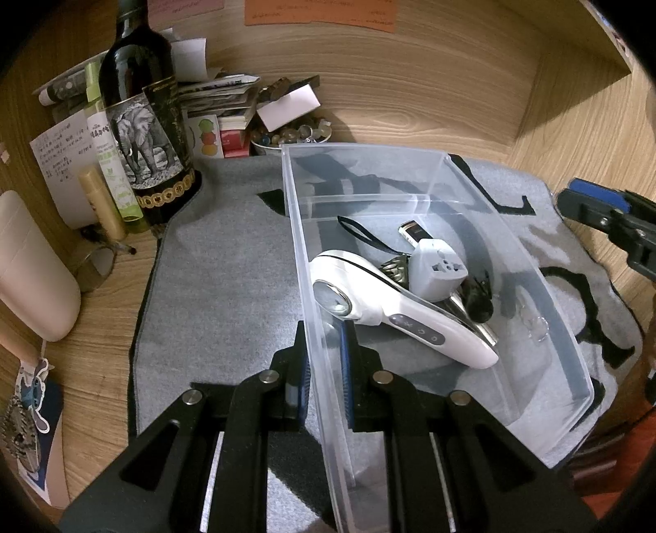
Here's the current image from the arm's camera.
> what is distance of the point at (x=477, y=301) to the camera
[mm] A rough figure will do. Reply in plain English.
I'd say 160 millimetres.
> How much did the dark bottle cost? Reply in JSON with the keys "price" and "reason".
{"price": null, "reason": "No price can be seen, and a photo alone can't tell what the bottle cost."}
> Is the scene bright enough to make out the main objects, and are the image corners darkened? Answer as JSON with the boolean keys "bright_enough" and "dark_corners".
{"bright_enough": true, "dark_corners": true}
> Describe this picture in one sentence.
A black two-jawed gripper reaches toward a clear plastic bin of small items, which sits on a grey cloth on a wooden surface with a dark bottle and other clutter behind it.
